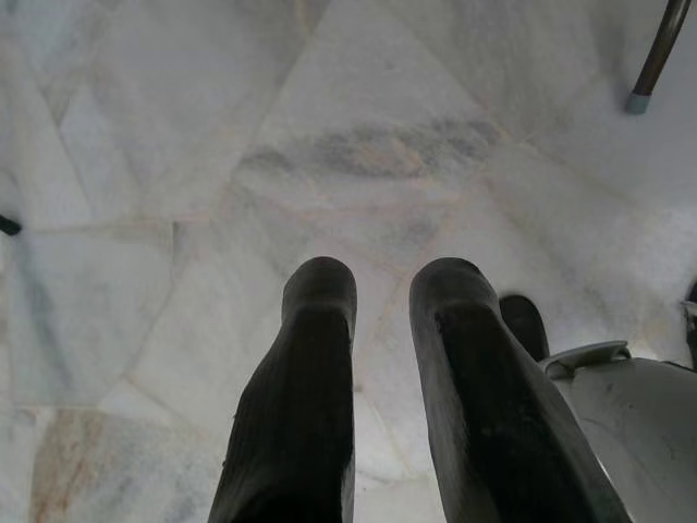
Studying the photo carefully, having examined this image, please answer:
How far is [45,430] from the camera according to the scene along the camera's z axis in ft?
2.265

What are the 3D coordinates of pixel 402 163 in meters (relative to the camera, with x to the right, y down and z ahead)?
(0.066, -0.127, 0.586)

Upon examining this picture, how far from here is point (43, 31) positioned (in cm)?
70.2

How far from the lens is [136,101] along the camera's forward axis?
662 mm

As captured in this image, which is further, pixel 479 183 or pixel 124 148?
pixel 124 148

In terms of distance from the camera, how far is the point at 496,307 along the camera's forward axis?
3.15 inches

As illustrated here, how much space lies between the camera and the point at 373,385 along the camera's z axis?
0.598 metres

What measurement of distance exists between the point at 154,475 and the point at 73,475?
135 millimetres

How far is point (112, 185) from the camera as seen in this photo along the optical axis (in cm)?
67.2

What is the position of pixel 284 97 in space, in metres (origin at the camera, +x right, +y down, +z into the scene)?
(-0.093, -0.225, 0.615)

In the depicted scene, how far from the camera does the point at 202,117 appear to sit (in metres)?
0.640

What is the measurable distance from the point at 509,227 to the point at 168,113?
508 mm

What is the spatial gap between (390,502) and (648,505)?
0.465 m

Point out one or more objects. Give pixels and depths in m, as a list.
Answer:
- floor (164, 165): 0.654 m

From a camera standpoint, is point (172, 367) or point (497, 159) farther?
point (172, 367)

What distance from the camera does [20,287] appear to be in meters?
0.703

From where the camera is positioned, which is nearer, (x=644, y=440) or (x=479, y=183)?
(x=644, y=440)

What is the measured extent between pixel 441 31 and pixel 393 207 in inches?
9.32
